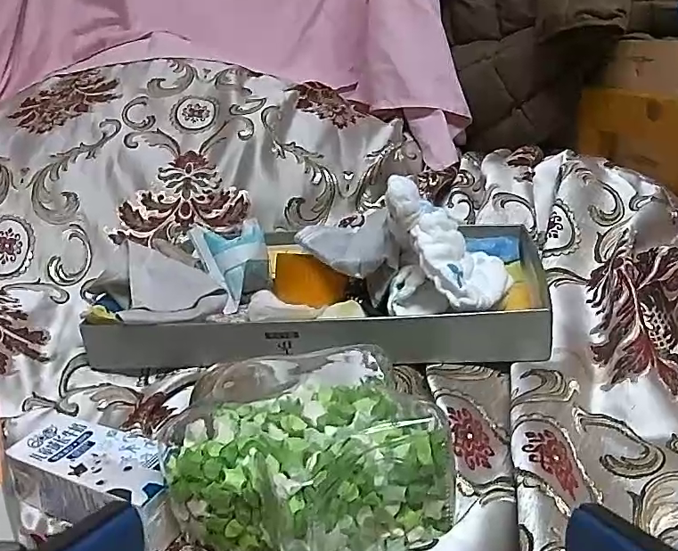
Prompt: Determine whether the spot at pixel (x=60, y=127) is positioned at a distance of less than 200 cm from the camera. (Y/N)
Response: Y

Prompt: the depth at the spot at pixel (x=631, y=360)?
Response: approx. 39.5 cm

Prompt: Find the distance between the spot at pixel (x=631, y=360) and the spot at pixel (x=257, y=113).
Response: approx. 56.0 cm

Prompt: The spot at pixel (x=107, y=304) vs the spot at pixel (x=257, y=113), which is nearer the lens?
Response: the spot at pixel (x=107, y=304)

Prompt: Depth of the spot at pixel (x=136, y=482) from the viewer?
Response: approx. 31.6 cm

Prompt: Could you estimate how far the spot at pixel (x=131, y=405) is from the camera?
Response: approx. 42.5 cm

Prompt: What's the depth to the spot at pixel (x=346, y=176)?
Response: approx. 79.3 cm

